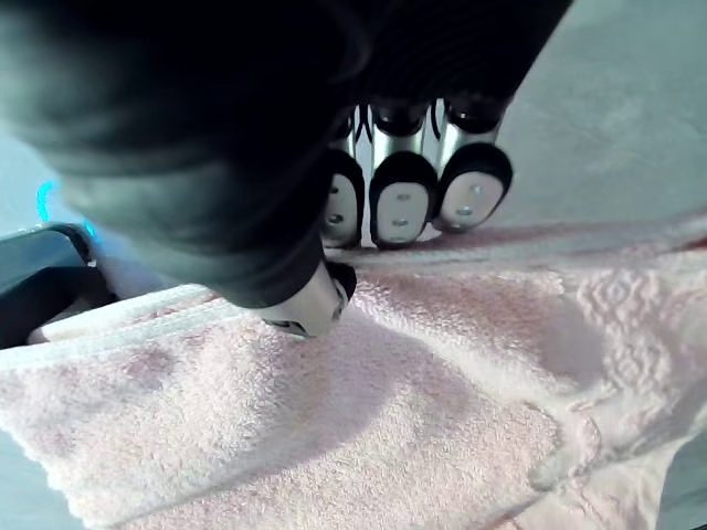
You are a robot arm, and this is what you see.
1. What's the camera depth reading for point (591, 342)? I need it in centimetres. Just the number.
15.1
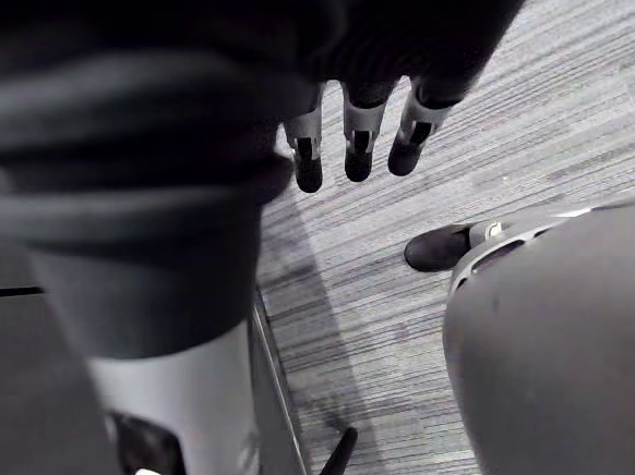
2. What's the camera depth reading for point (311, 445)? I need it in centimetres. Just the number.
67.0
